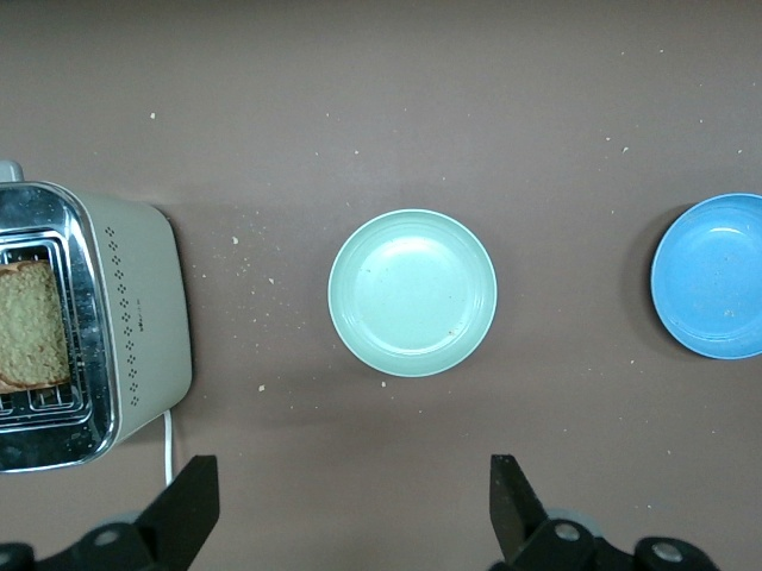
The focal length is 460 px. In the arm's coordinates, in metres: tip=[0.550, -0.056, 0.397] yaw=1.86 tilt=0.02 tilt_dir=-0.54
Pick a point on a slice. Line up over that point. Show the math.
Slice: at (32, 339)
Spot straight below the gripper: (380, 309)
Gap right in the picture ~ -0.283 m
Gap up in the picture ~ 0.006 m (measured parallel to the ground, though from here the point appears below the landing spot)
Picture right, in the arm's axes = (cos(yaw), sin(yaw)) = (cos(1.86), sin(1.86)) = (-0.285, 0.958)
Picture up, in the arm's axes = (-sin(yaw), cos(yaw)) = (-0.958, -0.285)
Move = gap right * picture right + gap up * picture up = -0.283 * (-0.285, 0.958) + 0.006 * (-0.958, -0.285) = (0.075, -0.273) m
Goal = tip + move = (0.550, -0.056) + (0.075, -0.273) = (0.625, -0.329) m
Distance to move = sqrt(0.075**2 + (-0.273)**2) = 0.283 m
Lined up before moving (within 0.02 m)? 0.283 >= 0.02, so no
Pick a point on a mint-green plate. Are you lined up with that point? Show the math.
Mint-green plate: at (411, 284)
Spot straight below the gripper: (380, 309)
Gap right in the picture ~ 0.037 m
Gap up in the picture ~ 0.030 m
Picture right, in the arm's axes = (cos(yaw), sin(yaw)) = (cos(1.86), sin(1.86)) = (-0.285, 0.958)
Picture up, in the arm's axes = (-sin(yaw), cos(yaw)) = (-0.958, -0.285)
Move = gap right * picture right + gap up * picture up = 0.037 * (-0.285, 0.958) + 0.030 * (-0.958, -0.285) = (-0.039, 0.027) m
Goal = tip + move = (0.550, -0.056) + (-0.039, 0.027) = (0.511, -0.029) m
Distance to move = sqrt((-0.039)**2 + 0.027**2) = 0.047 m
Lined up (within 0.02 m)? 0.047 >= 0.02, so no
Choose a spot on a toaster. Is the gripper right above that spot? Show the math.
Toaster: at (110, 250)
Spot straight below the gripper: (380, 309)
Gap right in the picture ~ -0.238 m
Gap up in the picture ~ 0.078 m
Picture right, in the arm's axes = (cos(yaw), sin(yaw)) = (cos(1.86), sin(1.86)) = (-0.285, 0.958)
Picture up, in the arm's axes = (-sin(yaw), cos(yaw)) = (-0.958, -0.285)
Move = gap right * picture right + gap up * picture up = -0.238 * (-0.285, 0.958) + 0.078 * (-0.958, -0.285) = (-0.007, -0.250) m
Goal = tip + move = (0.550, -0.056) + (-0.007, -0.250) = (0.543, -0.306) m
Distance to move = sqrt((-0.007)**2 + (-0.250)**2) = 0.250 m
Lined up (within 0.02 m)? 0.250 >= 0.02, so no
